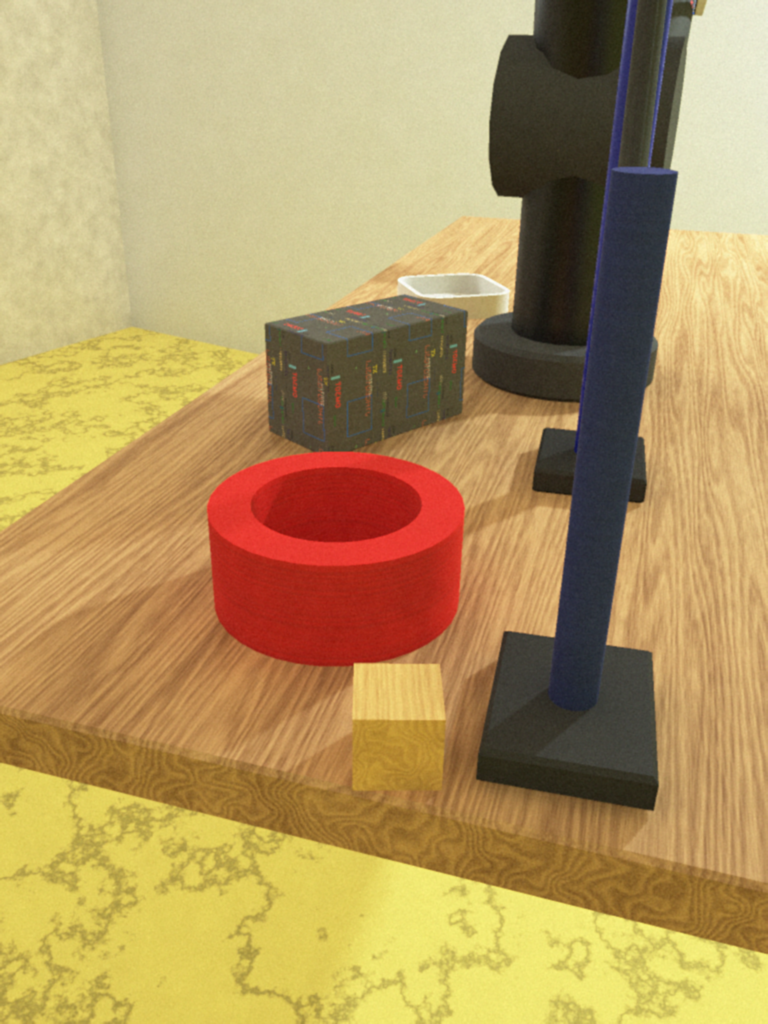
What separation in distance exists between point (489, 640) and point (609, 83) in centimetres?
39.7

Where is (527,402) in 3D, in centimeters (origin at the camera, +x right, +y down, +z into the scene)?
(10.5, -8.0, 66.4)

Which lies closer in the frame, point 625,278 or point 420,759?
point 625,278

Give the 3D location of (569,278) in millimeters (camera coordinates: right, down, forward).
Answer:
(133, -168, 652)

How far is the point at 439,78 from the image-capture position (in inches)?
116.35

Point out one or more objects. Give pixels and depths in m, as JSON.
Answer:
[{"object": "box", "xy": [364, 371], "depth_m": 0.561}]

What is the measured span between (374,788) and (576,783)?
6.8 cm

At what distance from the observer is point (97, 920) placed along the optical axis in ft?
4.339

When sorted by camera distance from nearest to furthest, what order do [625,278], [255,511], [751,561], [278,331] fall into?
[625,278] < [255,511] < [751,561] < [278,331]

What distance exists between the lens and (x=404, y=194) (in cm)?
317.9

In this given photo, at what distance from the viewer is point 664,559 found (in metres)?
0.459

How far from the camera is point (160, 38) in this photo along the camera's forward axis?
3.489 metres

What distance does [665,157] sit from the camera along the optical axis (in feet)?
1.956

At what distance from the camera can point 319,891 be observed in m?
1.375

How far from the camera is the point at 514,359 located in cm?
66.4

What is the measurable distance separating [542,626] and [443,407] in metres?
0.255

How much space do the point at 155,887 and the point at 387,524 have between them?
3.760ft

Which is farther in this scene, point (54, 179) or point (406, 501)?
point (54, 179)
